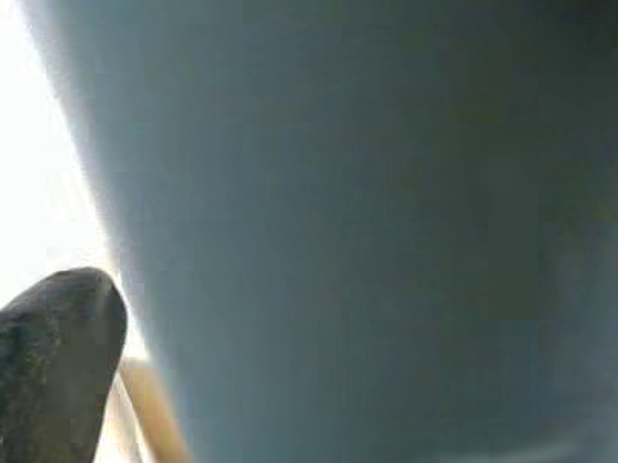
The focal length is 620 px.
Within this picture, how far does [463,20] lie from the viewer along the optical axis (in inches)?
2.42

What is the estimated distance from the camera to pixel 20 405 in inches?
2.50

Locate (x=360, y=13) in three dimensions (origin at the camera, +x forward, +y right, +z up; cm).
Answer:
(6.0, 0.5, 2.1)

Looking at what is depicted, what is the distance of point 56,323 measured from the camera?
7.4 cm

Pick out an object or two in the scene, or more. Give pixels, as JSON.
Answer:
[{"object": "leg", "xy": [397, 197]}]

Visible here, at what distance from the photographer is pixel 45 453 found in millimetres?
67

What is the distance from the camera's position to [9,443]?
0.061m

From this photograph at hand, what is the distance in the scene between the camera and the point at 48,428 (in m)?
0.068

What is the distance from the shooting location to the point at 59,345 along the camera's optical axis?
7.2 cm

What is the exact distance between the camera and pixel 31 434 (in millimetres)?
65

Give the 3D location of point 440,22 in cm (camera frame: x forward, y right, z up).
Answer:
(6.0, 1.2, 2.0)
